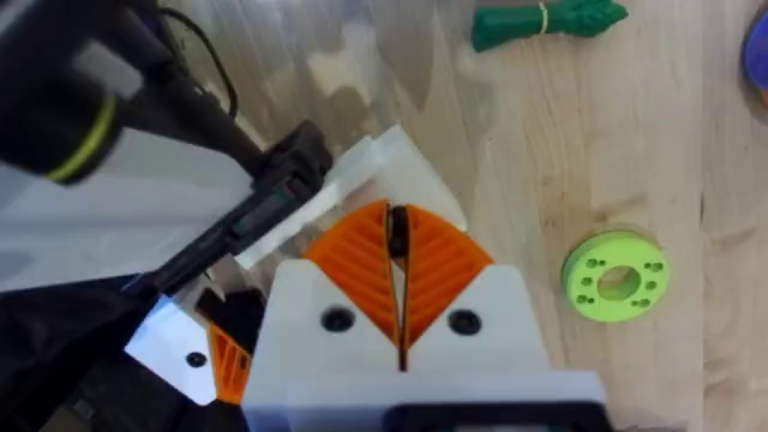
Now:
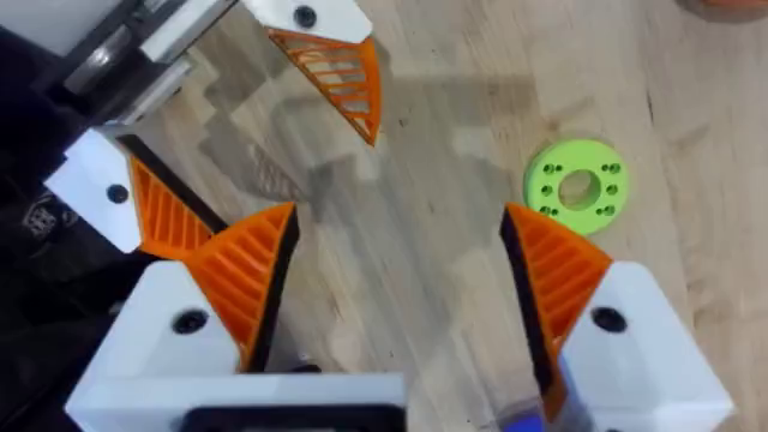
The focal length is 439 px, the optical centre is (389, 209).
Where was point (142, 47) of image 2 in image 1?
[236, 260]
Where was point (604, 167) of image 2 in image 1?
[646, 265]
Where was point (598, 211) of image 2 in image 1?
[633, 303]
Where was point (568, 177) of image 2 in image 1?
[609, 271]
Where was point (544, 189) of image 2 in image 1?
[584, 280]
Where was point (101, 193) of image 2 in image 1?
[180, 360]
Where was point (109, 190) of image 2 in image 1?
[188, 357]
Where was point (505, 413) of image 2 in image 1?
out of view
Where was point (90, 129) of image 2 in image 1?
[173, 306]
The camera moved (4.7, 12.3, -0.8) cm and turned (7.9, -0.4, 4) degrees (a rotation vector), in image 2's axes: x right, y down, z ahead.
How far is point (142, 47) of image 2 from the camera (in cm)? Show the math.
In image 1: (236, 260)
Lens distortion: small
With the camera's turn undone = (236, 260) rotated by (-7.9, 0.4, -4) degrees = (241, 333)
Parallax in y = 333 - 47 = 286 px
Pixels from centre = 333 - 209 = 124 px
Depth = (focal length * move down - pixels from centre * move ahead) / parallax = (439 * 12.3 - 124 * (-0.8)) / 286 = (5399.7 - (-99.2)) / 286 = 5498.9 / 286 = 19.2 cm
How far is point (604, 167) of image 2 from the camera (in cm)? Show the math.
In image 1: (646, 265)
Lens distortion: small
With the camera's turn undone = (646, 265) rotated by (-7.9, 0.4, -4) degrees = (662, 309)
Parallax in y = 309 - 167 = 142 px
Pixels from centre = 309 - 209 = 100 px
Depth = (focal length * move down - pixels from centre * move ahead) / parallax = (439 * 12.3 - 100 * (-0.8)) / 142 = (5399.7 - (-80)) / 142 = 5479.7 / 142 = 38.6 cm
